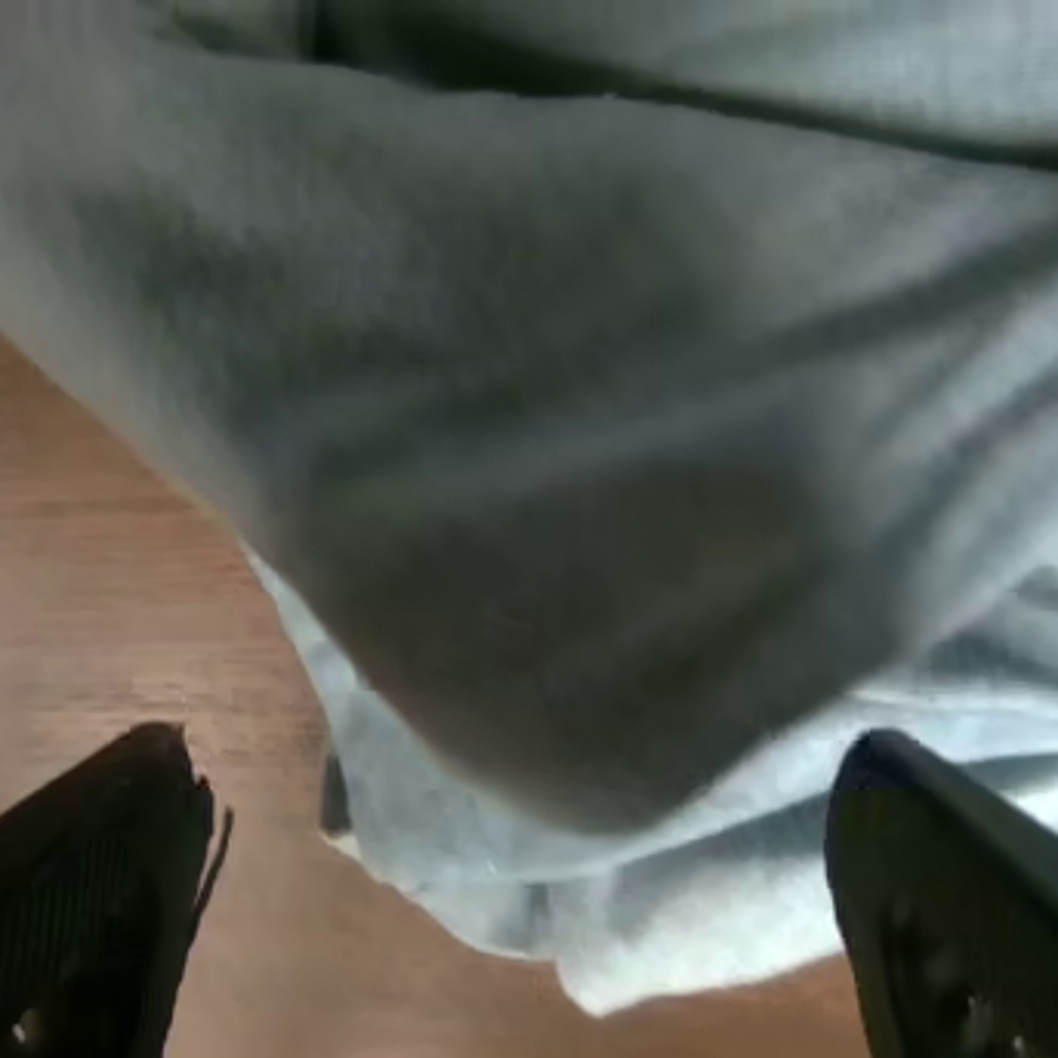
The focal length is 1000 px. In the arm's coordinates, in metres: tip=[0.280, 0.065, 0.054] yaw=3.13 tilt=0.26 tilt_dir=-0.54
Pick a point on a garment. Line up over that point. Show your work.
Garment: pixel (794, 371)
Spot straight below the gripper: (585, 725)
Error right in the image ≈ 0.023 m
Error up in the image ≈ 0.046 m
Image right, in the arm's axes = (cos(yaw), sin(yaw)) = (cos(3.13), sin(3.13)) = (-1.000, 0.012)
Image up, in the arm's axes = (-sin(yaw), cos(yaw)) = (-0.012, -1.000)
Move = error right · image right + error up · image up = 0.023 · (-1.000, 0.012) + 0.046 · (-0.012, -1.000) = (-0.024, -0.046) m
Target = tip + move = (0.280, 0.065) + (-0.024, -0.046) = (0.256, 0.019) m
Distance to move = √((-0.024)² + (-0.046)²) = 0.052 m
Lined up to begin with (within 0.02 m)? 0.052 ≥ 0.02, so no
